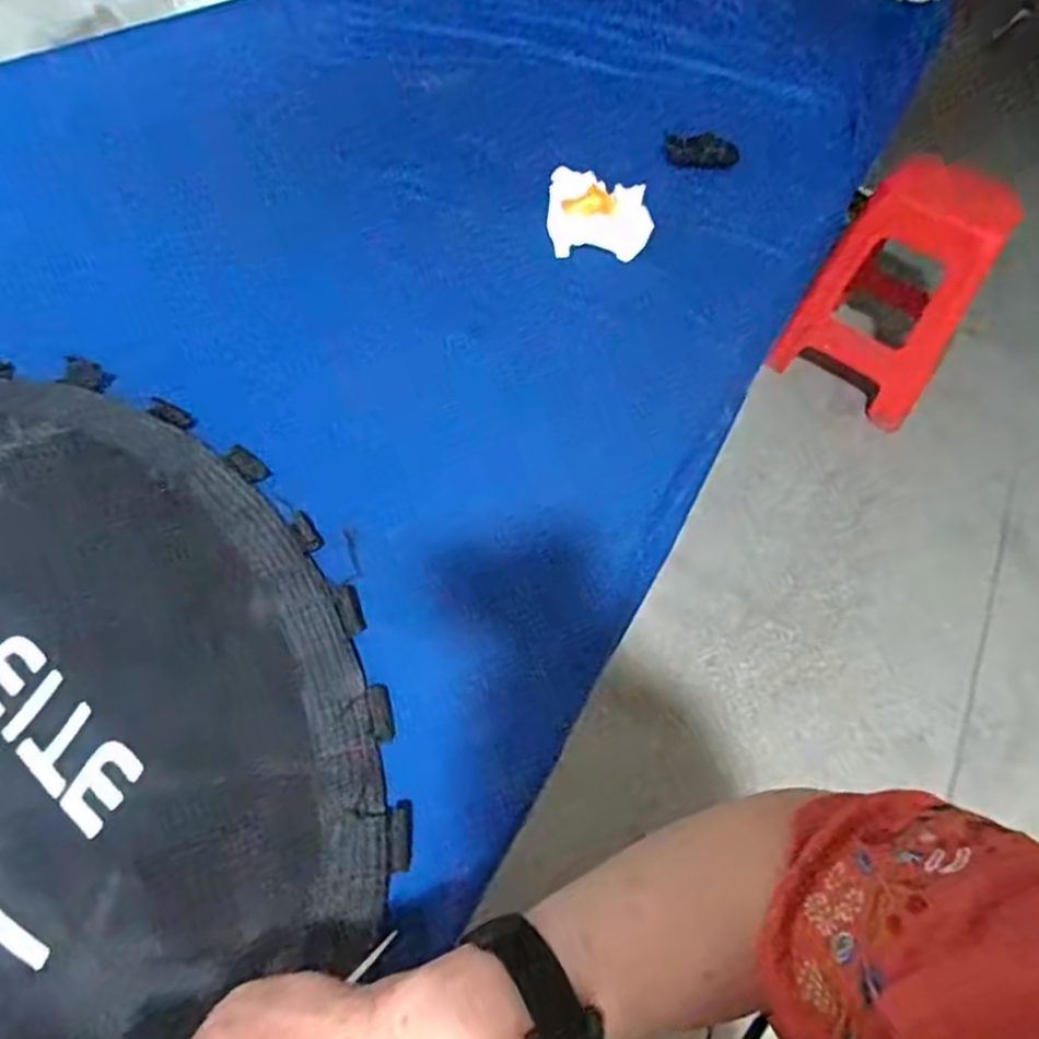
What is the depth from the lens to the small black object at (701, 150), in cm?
103.2
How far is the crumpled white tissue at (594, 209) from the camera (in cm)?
89.3
